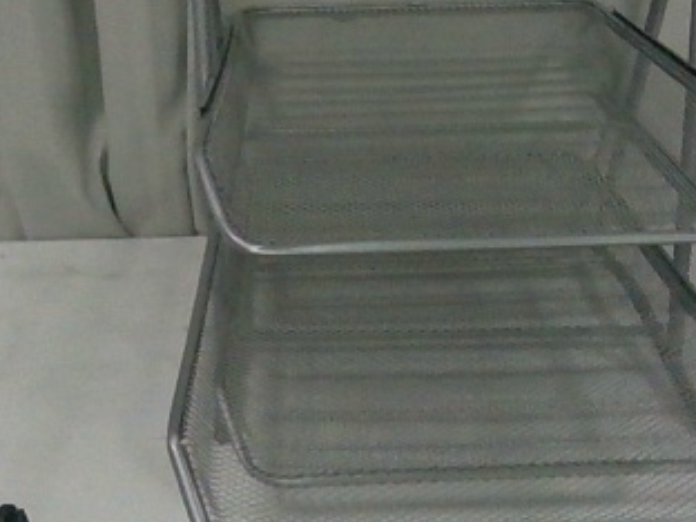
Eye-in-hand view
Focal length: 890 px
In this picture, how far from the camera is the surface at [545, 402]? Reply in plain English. The estimated depth of the surface at [545, 402] from the camera is 551 mm.
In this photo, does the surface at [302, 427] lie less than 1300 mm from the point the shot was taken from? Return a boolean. True
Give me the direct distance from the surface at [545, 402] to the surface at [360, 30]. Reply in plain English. distance from the surface at [545, 402] to the surface at [360, 30] is roughly 311 mm
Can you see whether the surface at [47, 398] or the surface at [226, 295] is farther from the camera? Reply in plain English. Seen from the camera, of the surface at [47, 398] and the surface at [226, 295] the further one is the surface at [47, 398].
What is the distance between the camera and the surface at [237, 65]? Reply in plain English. Relative to the camera, the surface at [237, 65] sits at a depth of 595 mm.
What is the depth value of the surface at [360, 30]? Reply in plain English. The surface at [360, 30] sits 680 mm from the camera.
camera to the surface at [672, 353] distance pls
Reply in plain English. Along the camera's viewing axis, the surface at [672, 353] is 532 mm out.
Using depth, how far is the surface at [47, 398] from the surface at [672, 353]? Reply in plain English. Between the surface at [47, 398] and the surface at [672, 353], the distance is 383 mm.
